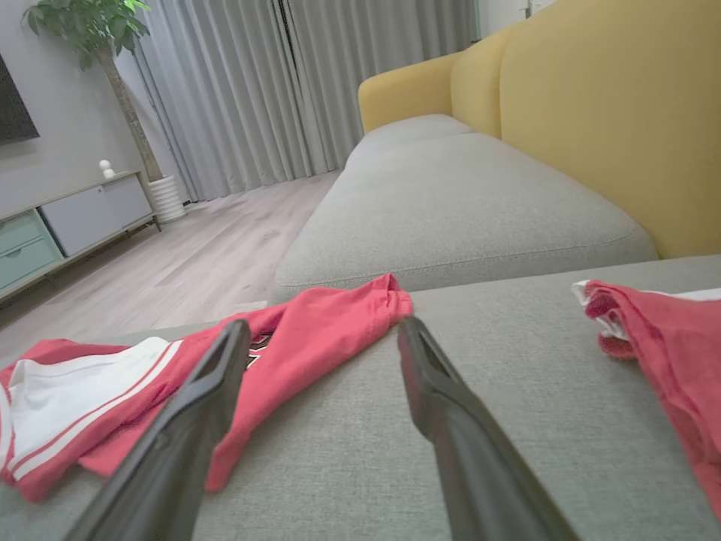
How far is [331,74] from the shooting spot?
330.8 cm

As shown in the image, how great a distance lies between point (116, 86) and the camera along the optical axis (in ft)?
9.023

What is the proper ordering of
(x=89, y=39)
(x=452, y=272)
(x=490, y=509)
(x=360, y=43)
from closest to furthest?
1. (x=490, y=509)
2. (x=452, y=272)
3. (x=89, y=39)
4. (x=360, y=43)

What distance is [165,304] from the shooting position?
145.6 cm

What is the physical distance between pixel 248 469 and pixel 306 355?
0.289ft

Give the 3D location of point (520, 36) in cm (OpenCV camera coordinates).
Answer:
(46.5, -68.2, 117.3)

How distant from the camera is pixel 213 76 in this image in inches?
132.43

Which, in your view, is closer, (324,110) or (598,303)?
(598,303)

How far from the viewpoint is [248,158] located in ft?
11.934

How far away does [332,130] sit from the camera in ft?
11.420

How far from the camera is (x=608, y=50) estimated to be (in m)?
0.642

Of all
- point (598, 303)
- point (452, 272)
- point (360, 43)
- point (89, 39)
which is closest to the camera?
point (598, 303)

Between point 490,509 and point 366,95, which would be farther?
point 366,95

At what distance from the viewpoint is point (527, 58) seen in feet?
3.498

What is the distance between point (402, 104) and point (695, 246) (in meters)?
2.335

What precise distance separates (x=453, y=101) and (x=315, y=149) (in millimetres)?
1515

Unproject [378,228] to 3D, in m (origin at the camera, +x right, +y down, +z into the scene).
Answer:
(0.029, -0.069, 0.630)

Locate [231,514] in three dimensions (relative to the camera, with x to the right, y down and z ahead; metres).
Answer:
(-0.067, 0.128, 0.177)

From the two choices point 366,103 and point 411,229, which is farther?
point 366,103

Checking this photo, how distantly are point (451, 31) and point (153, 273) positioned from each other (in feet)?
9.525

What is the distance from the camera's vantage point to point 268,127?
3510mm

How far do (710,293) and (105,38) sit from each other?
11.933 feet

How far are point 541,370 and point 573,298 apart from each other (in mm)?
105
